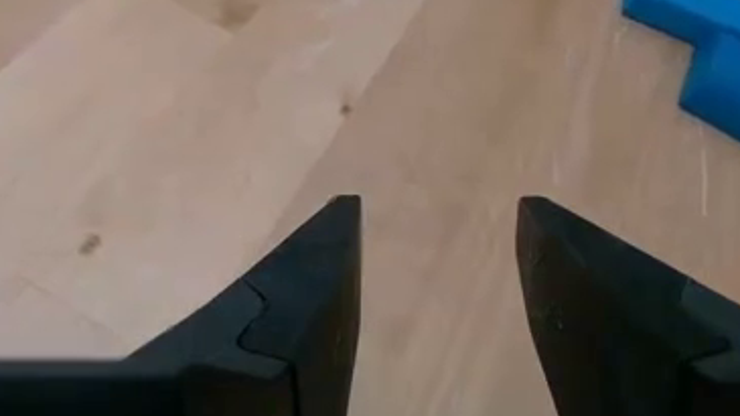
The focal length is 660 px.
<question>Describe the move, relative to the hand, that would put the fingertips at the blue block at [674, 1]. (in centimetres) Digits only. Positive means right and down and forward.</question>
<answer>10.8, -1.1, 16.5</answer>
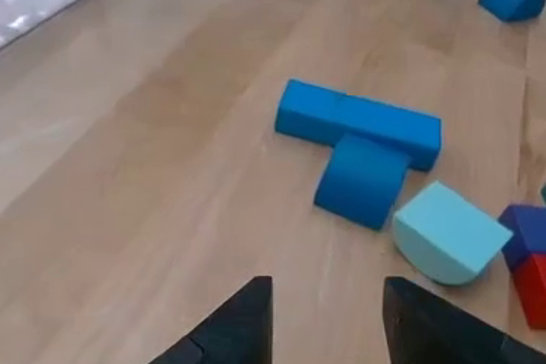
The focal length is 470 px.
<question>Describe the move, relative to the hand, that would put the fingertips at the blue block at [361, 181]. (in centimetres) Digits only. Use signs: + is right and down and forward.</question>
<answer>2.1, -0.8, 8.1</answer>
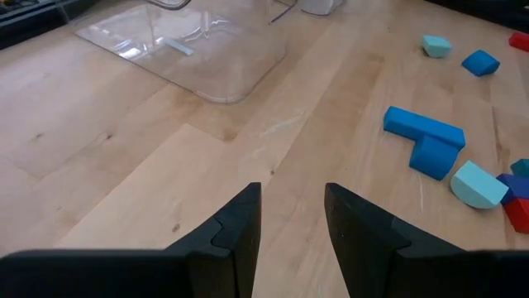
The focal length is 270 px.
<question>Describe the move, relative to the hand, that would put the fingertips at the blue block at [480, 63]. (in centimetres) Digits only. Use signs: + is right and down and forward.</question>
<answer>28.2, -4.6, 28.7</answer>
